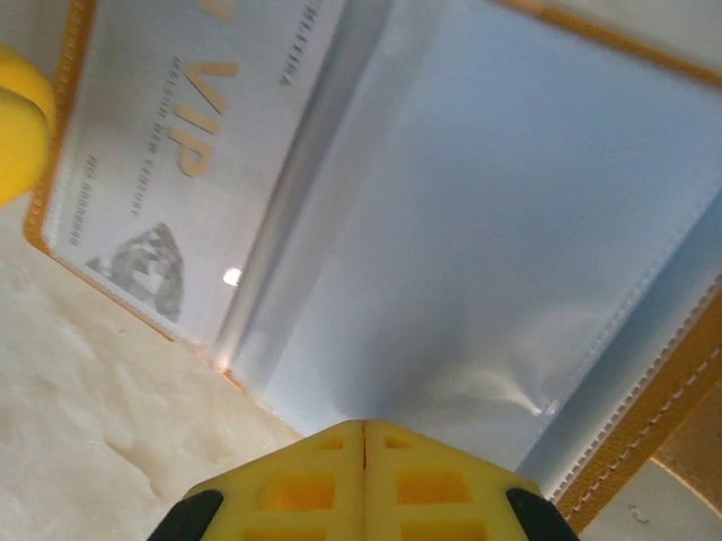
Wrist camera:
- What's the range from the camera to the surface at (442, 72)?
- 8.0 cm.
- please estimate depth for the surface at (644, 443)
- 7.8 cm.
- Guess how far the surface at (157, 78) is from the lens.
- 10.1 cm.
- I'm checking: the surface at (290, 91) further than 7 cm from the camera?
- Yes.
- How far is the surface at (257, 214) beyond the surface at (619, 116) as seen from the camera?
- 2.6 cm.
